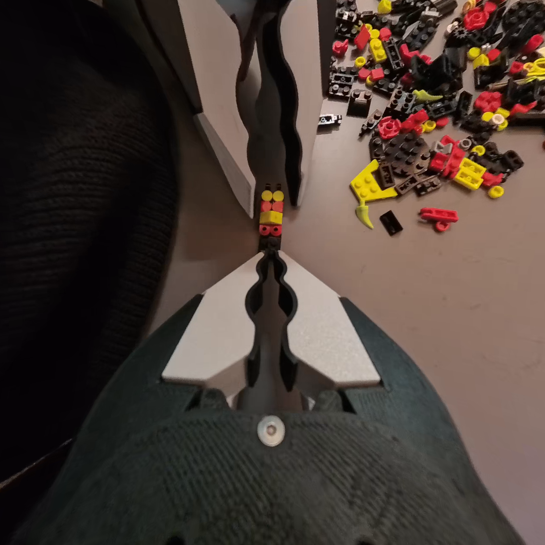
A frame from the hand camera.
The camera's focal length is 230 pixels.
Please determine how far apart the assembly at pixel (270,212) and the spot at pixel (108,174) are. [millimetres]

94 mm.

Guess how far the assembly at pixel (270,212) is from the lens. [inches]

6.2 in.

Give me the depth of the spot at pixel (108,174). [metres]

0.122 m.

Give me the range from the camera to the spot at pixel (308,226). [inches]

6.6 in.

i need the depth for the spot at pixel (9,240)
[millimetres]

94 mm.

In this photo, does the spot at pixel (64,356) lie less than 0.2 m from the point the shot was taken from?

Yes.

